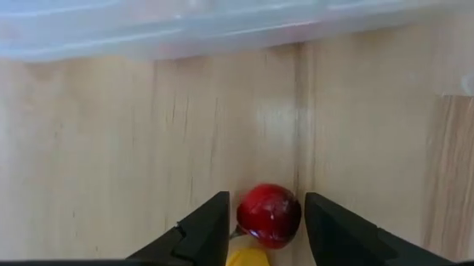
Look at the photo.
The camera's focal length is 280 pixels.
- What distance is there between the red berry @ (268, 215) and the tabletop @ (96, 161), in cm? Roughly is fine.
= 7
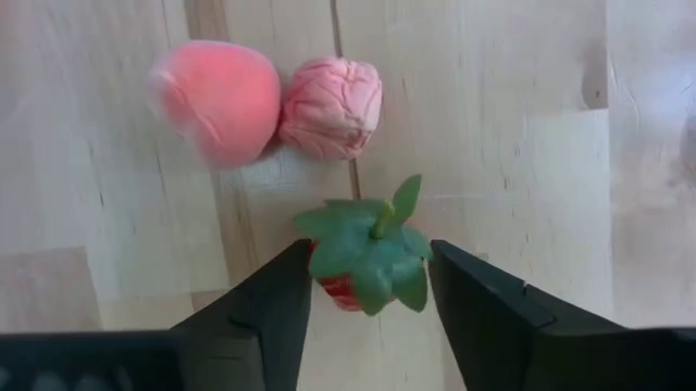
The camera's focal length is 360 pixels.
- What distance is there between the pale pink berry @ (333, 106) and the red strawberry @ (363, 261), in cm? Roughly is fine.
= 4
